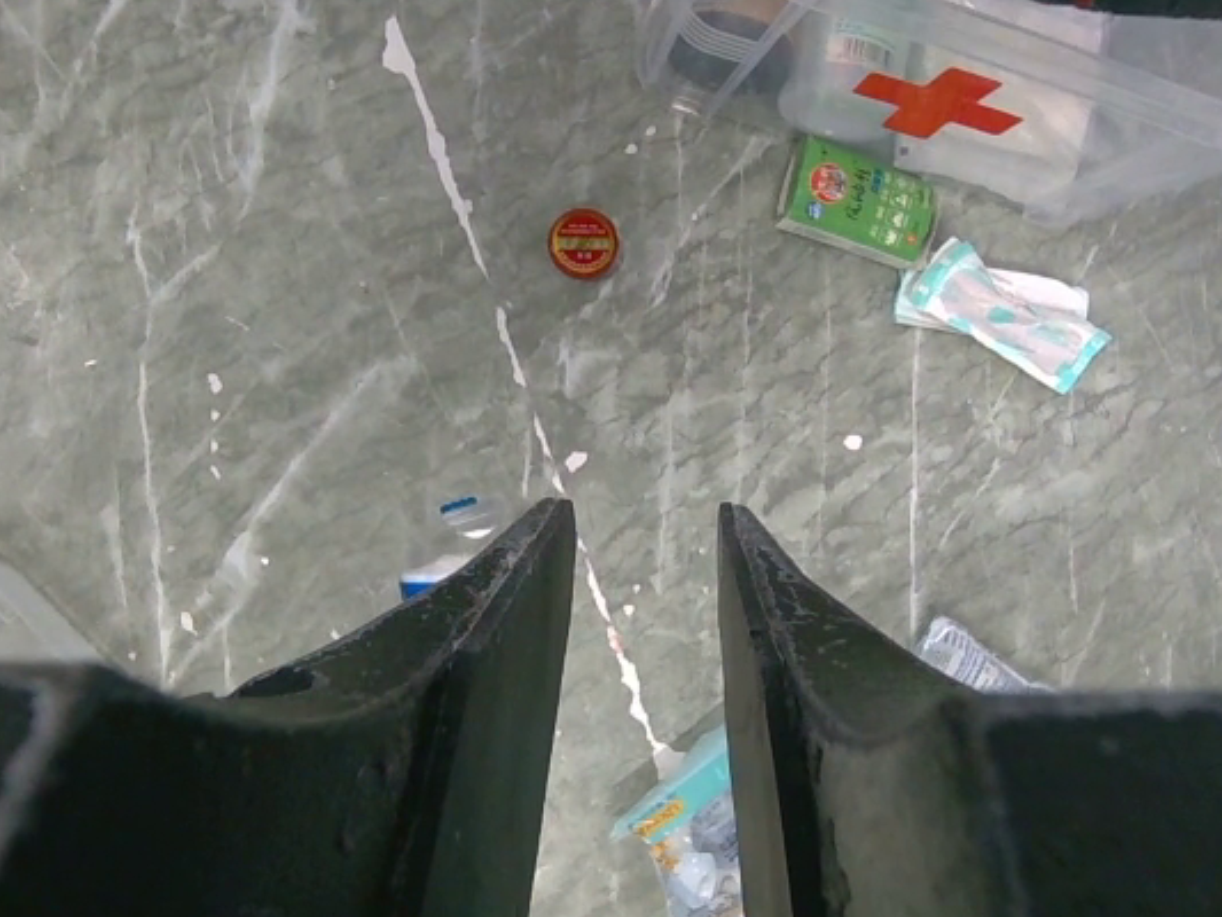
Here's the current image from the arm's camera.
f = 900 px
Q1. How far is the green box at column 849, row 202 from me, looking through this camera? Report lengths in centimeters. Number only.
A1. 34.4

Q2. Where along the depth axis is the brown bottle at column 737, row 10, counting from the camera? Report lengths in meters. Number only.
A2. 0.276

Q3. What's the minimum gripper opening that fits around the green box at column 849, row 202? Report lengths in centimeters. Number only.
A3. 3.6

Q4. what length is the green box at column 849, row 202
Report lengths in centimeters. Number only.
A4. 6.1

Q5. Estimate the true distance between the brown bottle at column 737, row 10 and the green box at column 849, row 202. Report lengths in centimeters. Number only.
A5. 9.4

